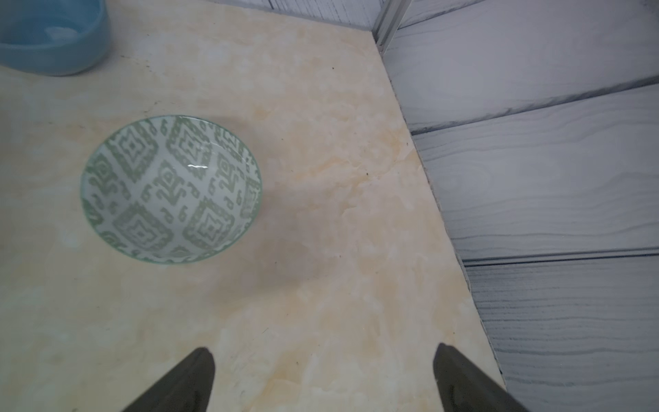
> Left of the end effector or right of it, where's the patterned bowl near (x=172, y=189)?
Left.
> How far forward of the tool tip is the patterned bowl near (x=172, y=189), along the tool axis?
13.8 cm.
